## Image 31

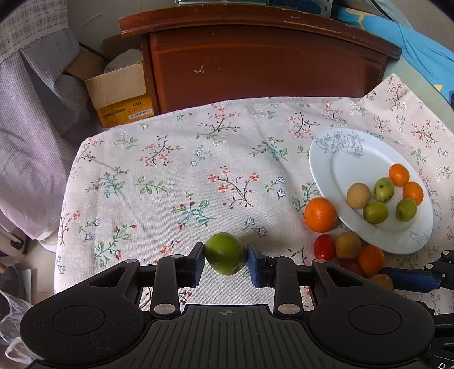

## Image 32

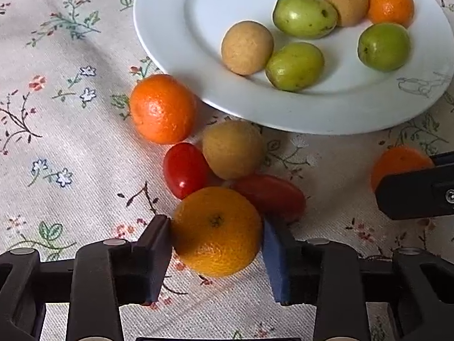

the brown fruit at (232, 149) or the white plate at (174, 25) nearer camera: The brown fruit.
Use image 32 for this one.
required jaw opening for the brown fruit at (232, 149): 0.027 metres.
